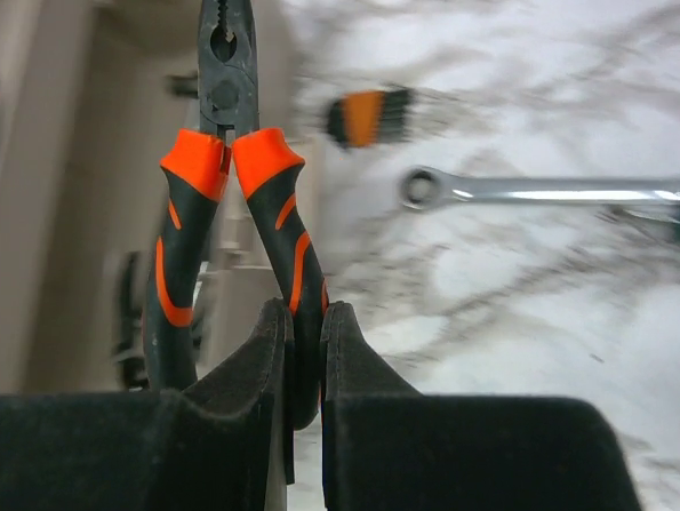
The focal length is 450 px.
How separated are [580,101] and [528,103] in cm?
3.6

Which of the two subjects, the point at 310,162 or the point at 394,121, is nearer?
the point at 310,162

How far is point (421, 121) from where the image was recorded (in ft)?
1.22

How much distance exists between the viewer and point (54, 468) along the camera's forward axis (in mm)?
30

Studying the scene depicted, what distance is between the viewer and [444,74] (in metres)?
0.38

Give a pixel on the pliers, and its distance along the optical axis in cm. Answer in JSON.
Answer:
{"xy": [232, 150], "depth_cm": 13.5}

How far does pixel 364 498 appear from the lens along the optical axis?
2.9 cm

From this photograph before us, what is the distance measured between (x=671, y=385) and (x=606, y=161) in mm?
156

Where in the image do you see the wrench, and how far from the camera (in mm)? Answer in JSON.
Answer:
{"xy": [536, 191], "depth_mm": 328}

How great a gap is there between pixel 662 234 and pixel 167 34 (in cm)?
45.5

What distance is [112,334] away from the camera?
0.41m

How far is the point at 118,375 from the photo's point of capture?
0.41 meters

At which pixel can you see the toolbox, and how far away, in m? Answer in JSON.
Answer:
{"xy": [45, 207], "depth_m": 0.309}

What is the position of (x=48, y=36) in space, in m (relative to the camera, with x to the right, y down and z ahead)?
(-0.206, -0.155, 0.310)

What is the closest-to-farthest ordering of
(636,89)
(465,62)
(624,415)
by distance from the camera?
(624,415) < (636,89) < (465,62)

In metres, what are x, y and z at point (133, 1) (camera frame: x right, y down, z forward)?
(-0.184, -0.226, 0.391)

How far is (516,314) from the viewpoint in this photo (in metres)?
0.32

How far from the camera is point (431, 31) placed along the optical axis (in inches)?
15.22

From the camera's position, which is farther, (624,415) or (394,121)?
(394,121)

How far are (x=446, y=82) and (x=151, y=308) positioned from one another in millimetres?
320
